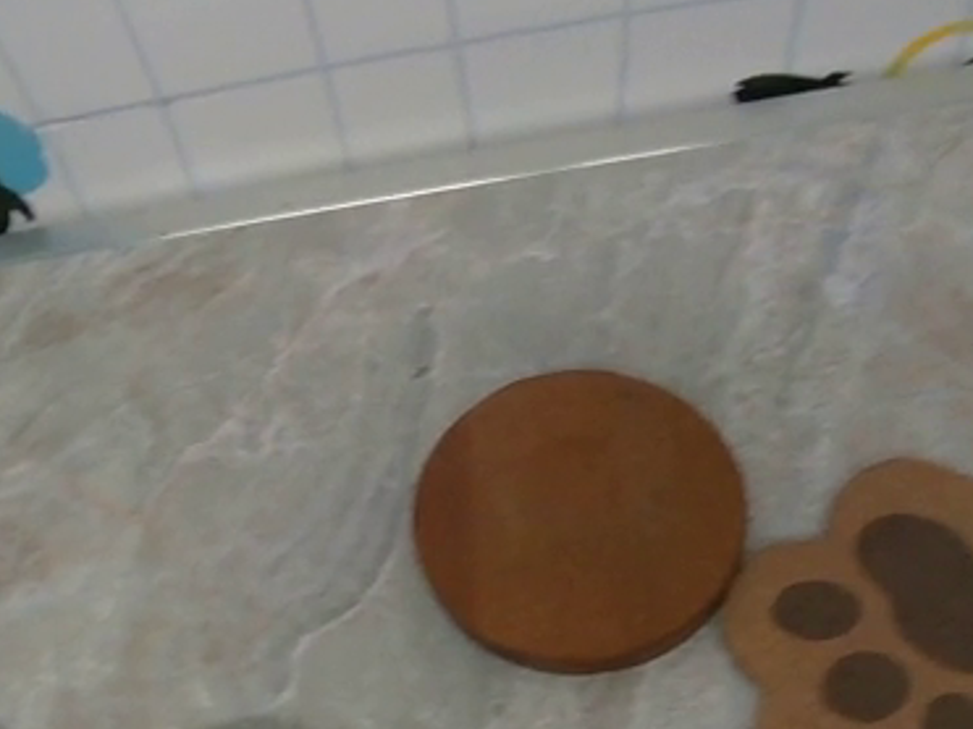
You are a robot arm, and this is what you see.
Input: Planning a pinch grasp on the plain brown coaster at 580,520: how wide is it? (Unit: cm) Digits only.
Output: 10.6
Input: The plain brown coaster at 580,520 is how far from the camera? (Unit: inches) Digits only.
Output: 13.1
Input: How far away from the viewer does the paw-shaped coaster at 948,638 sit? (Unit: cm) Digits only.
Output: 29.2
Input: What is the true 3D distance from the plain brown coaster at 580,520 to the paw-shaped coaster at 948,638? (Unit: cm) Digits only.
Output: 11.1
